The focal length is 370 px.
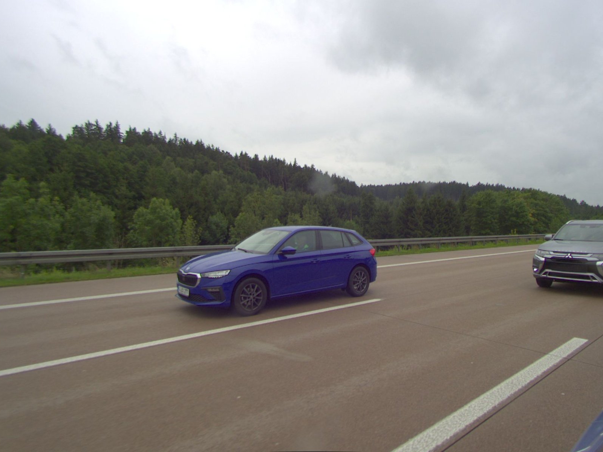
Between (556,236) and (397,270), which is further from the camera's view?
(397,270)

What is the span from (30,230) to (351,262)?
3137 centimetres

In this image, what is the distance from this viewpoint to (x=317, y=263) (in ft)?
23.4

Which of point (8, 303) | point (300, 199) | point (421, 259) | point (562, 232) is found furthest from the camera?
point (300, 199)

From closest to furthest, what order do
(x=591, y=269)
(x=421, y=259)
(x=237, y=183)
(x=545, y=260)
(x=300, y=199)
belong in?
(x=591, y=269)
(x=545, y=260)
(x=421, y=259)
(x=237, y=183)
(x=300, y=199)

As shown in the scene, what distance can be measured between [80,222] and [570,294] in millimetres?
35462

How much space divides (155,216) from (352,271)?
106 ft

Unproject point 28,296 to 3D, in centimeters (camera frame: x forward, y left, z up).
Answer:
(766, 541, -135)

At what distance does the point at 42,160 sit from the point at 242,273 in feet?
303

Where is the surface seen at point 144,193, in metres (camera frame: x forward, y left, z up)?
(48.54, 19.93, 4.00)

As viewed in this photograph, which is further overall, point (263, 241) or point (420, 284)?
point (420, 284)

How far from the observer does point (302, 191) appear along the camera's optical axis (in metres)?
70.9

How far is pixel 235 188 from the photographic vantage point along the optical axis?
178 ft

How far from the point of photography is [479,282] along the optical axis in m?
9.52

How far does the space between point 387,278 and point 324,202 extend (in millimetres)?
68574

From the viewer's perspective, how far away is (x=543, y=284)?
9015 mm

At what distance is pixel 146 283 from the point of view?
31.3ft

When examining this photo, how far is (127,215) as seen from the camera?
162 ft

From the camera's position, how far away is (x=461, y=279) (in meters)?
10.1

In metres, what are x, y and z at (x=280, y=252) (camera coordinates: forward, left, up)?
(6.78, 0.37, -0.47)

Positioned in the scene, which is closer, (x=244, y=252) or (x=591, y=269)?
(x=244, y=252)

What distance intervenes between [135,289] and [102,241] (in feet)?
91.1

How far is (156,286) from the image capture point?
9010 mm
